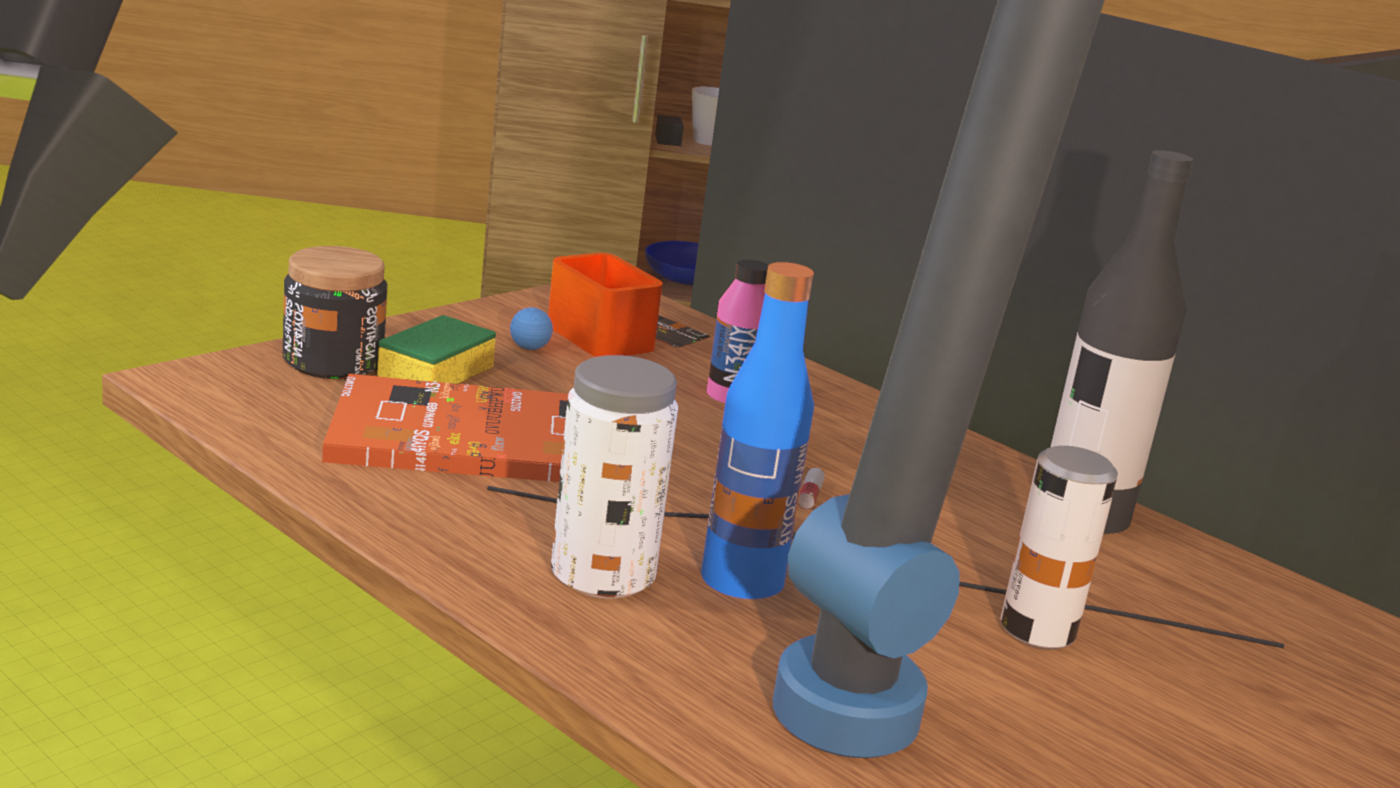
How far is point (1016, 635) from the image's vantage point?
3.486 feet

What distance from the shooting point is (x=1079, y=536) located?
1.024 meters

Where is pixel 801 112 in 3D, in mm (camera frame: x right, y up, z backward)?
(109, 302, -1663)

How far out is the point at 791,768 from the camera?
90.0 cm

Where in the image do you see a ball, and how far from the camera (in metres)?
[531, 328], 1.426 metres

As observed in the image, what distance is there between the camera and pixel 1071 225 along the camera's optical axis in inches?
57.84

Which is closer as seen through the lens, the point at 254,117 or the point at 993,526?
the point at 993,526

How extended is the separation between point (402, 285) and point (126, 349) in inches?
27.39

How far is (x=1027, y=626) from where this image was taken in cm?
105.5

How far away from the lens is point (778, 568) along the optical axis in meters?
1.076

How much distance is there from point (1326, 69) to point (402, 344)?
0.807 meters

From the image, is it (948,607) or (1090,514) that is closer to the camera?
(948,607)

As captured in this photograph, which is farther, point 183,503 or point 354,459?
point 183,503

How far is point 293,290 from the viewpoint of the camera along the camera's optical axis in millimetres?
1305

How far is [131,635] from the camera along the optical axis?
209.4 cm

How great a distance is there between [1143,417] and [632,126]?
1591 millimetres

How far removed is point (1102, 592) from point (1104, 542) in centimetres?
8.6

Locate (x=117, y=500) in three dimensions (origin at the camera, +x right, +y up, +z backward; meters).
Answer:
(-0.913, -0.167, -2.429)
